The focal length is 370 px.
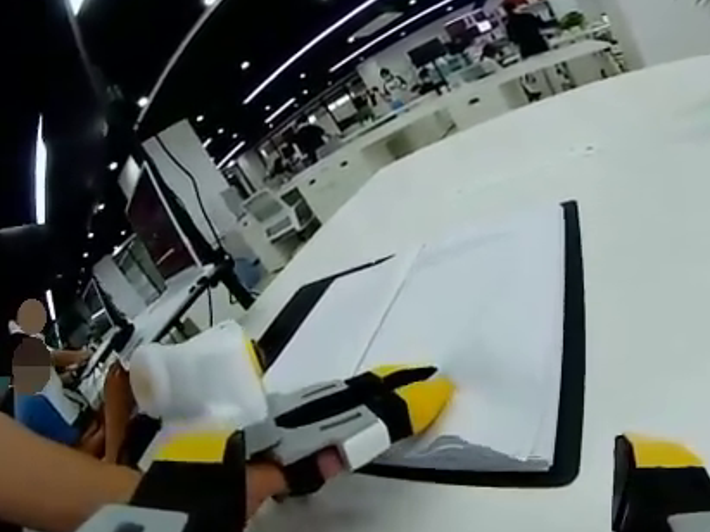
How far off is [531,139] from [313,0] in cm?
476.4

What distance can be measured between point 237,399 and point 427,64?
617.2 centimetres

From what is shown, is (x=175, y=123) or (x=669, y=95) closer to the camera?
(x=669, y=95)

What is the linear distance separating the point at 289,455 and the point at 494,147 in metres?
0.737

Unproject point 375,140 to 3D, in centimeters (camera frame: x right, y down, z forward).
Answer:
(14.0, -99.5, 278.4)

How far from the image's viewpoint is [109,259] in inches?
206.48

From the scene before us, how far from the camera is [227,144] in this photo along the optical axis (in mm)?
5734

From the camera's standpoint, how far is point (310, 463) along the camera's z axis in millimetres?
183

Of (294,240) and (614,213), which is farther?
(294,240)

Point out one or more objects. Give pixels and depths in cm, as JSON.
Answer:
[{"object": "folder", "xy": [570, 325], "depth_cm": 22.5}]

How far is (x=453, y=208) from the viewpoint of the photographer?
0.559m

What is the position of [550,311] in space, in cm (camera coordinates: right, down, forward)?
(14.2, 3.3, 23.8)

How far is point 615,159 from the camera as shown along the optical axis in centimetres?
37.6

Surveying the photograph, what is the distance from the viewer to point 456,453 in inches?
7.44

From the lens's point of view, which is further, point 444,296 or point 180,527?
point 444,296

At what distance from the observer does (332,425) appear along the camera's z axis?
20.0 cm

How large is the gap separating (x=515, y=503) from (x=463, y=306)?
184 millimetres

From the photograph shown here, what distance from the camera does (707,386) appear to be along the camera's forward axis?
0.119 metres
